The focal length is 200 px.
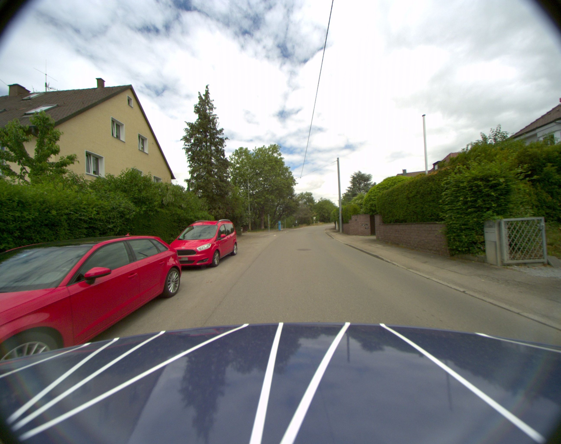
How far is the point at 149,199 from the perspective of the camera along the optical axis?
8.20m

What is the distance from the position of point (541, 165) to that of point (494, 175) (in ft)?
8.72

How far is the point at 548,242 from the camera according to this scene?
5904 mm

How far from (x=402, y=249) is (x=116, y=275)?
11073 millimetres

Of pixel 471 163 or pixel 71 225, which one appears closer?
pixel 71 225

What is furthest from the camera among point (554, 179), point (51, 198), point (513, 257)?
point (554, 179)

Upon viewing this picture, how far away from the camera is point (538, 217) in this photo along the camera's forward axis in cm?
640

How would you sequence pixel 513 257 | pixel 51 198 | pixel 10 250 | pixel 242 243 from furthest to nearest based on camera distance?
pixel 242 243, pixel 513 257, pixel 51 198, pixel 10 250

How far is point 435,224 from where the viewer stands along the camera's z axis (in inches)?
316

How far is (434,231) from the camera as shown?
24.6 ft

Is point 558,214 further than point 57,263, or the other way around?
point 558,214

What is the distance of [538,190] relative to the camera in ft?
21.6

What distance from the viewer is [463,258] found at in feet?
20.6

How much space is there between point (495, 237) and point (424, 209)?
317 cm

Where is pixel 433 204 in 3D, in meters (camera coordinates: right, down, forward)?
(5.98, -0.77, 7.74)

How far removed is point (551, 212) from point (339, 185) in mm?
17878

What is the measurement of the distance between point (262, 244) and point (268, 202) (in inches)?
868

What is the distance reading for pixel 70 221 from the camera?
5.42 m

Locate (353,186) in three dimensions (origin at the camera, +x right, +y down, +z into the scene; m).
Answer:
(20.21, -10.37, 55.17)

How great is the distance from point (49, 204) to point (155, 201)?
354 cm

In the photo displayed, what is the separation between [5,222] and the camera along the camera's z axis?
4.10 metres

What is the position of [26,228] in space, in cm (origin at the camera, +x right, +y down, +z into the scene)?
(-585, 10, 451)

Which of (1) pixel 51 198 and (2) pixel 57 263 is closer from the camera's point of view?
(2) pixel 57 263
